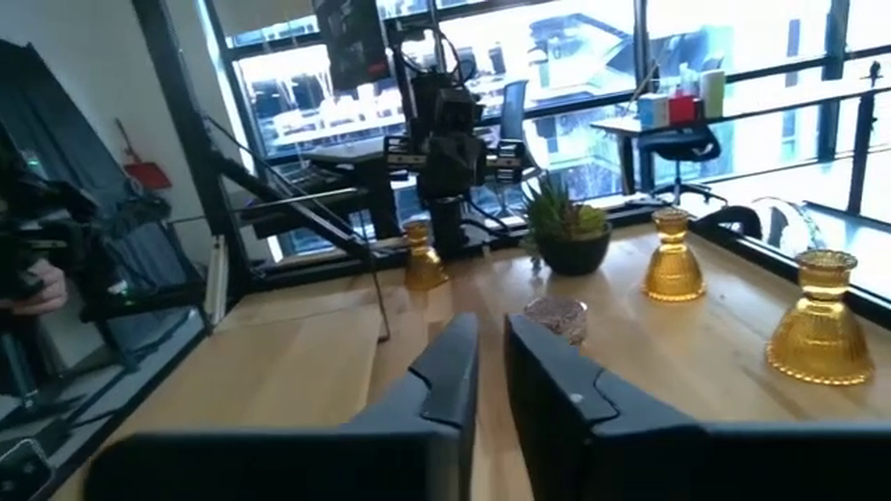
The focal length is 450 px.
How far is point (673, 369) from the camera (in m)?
0.390
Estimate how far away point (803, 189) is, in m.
3.291
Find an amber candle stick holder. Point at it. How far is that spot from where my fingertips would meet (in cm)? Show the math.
Where the fingertips would meet: pixel (497, 327), depth ≈ 10.9 cm
Amber candle stick holder: pixel (817, 352), depth ≈ 34.5 cm
Ahead = object depth − fingertip depth = 34.5 − 10.9 = 23.6 cm
Right of the fingertips ≈ 27.2 cm
Down from the fingertips ≈ 6.1 cm
Distance = √(ahead² + right² + down²) = √(23.6² + 27.2² + 6.1²) = 36.5 cm
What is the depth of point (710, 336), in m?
0.427
